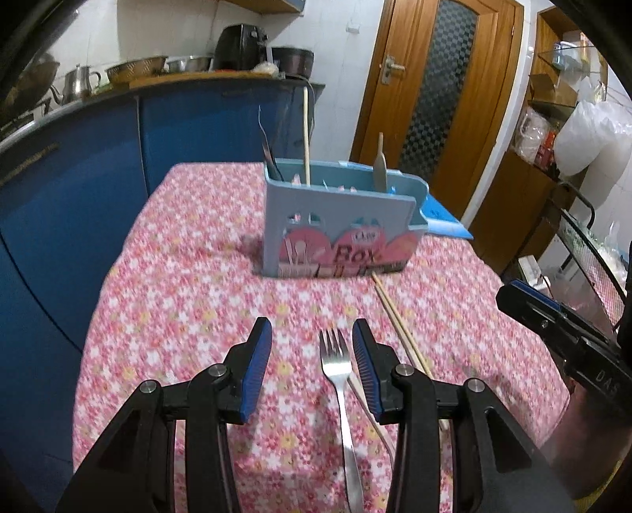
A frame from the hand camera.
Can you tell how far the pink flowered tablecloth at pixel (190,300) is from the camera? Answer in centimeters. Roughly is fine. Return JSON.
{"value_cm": 22}
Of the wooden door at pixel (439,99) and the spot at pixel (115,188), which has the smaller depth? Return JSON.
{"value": "spot at pixel (115,188)"}
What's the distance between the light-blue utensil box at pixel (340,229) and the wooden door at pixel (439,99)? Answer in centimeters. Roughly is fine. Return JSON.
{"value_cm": 139}
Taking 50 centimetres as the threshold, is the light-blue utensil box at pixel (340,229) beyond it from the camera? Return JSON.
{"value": false}
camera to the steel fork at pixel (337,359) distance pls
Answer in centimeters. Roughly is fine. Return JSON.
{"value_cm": 20}
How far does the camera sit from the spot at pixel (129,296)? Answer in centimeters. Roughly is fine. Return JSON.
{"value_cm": 20}
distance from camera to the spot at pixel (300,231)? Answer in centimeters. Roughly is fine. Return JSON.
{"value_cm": 23}
